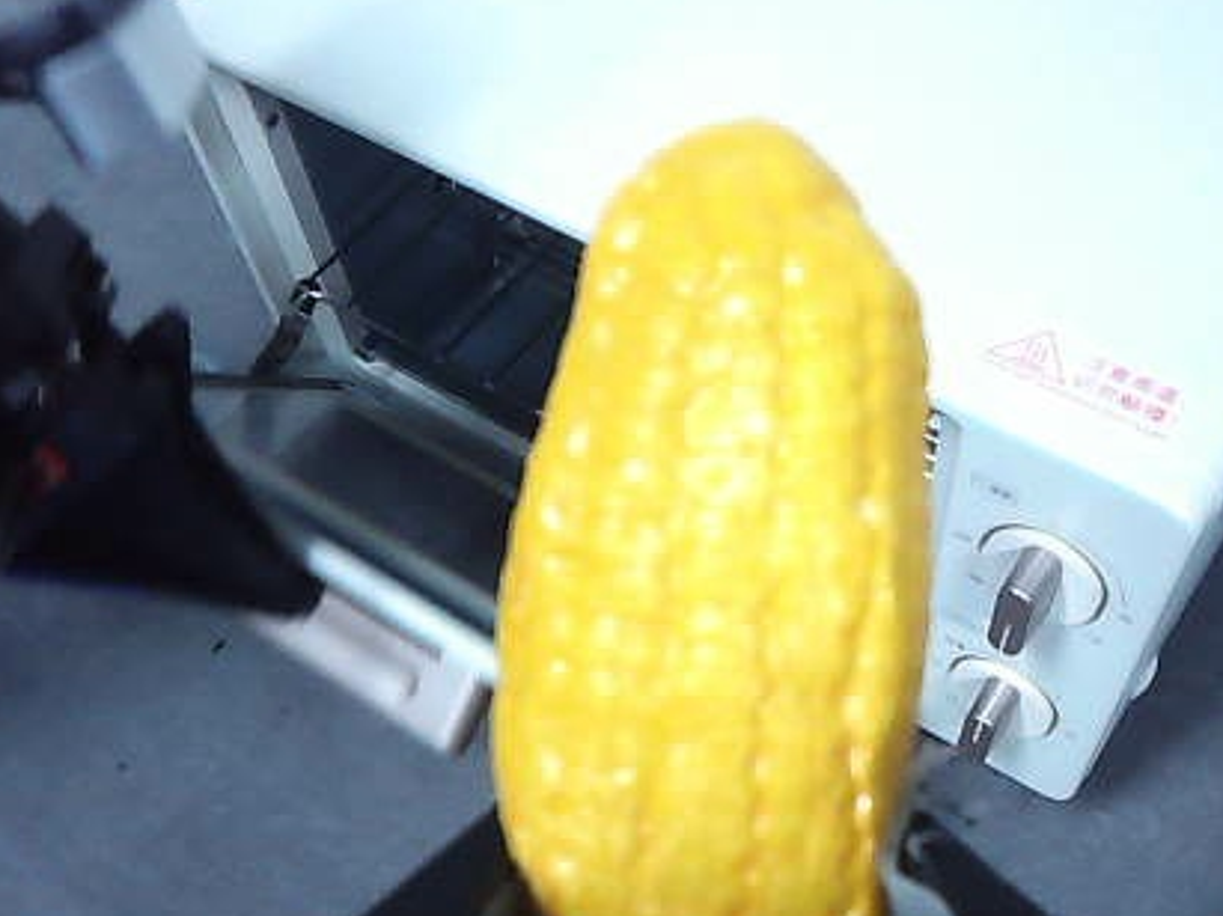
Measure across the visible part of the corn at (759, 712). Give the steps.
Actual size ~ 3.4 cm
Opposite edges: (497, 698), (913, 721)
Size in pixels = sqrt((913 - 497)**2 + (721 - 698)**2) = 417 px
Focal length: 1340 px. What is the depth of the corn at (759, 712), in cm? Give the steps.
Depth = focal length * actual size / size in pixels = 1340 * 3.4 / 417 = 10.9 cm
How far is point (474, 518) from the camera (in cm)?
57.3
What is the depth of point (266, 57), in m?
0.429
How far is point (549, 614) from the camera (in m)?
0.106
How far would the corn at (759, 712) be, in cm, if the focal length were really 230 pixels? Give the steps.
Depth = focal length * actual size / size in pixels = 230 * 3.4 / 417 = 1.9 cm
